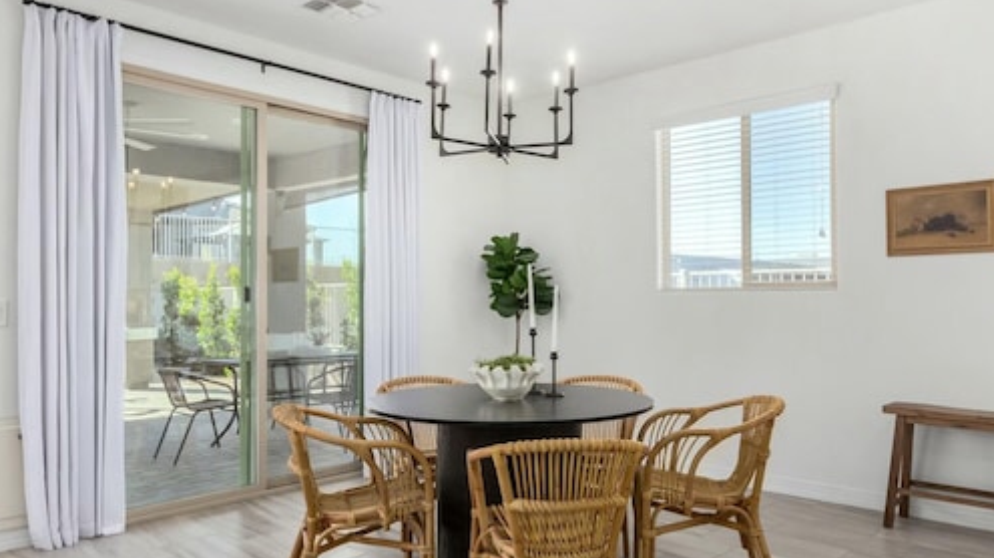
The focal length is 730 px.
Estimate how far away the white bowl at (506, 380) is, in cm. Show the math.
Edges: (473, 372), (540, 372)
Actual size ≈ 28.0 cm
Size in pixels = 540 − 473 = 67 px
Distance from the camera = focal length × actual size / size in pixels = 730 × 28.0 / 67 = 305.1 cm
